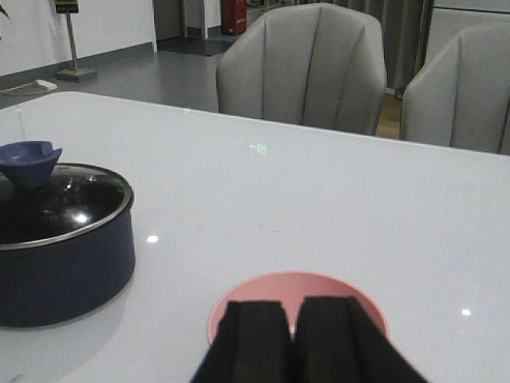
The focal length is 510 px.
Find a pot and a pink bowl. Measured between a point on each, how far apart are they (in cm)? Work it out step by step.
Pot: at (42, 241), depth ≈ 41.5 cm
Pink bowl: at (289, 287), depth ≈ 43.7 cm
Difference in the image plane ≈ 20.5 cm
Depth difference = 43.7 - 41.5 = 2.2 cm
Straight-line distance = √(difference in the image plane² + depth difference²) = √(20.5² + 2.2²) = 20.6 cm
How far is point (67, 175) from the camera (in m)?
0.51
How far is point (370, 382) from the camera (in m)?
0.08
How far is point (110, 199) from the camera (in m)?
0.49
